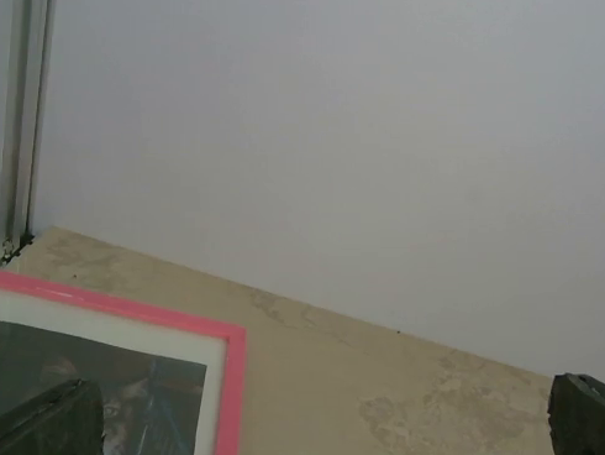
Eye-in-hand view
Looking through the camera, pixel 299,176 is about 62 cm away.
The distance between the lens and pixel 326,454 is 50 cm.
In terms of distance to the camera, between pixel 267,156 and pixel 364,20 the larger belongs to pixel 267,156.
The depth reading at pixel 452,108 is 57 cm.
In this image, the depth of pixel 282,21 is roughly 53 cm.
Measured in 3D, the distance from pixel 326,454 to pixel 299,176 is 33 cm.
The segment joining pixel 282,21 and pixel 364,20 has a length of 9 cm.
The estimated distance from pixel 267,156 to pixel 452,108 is 23 cm.
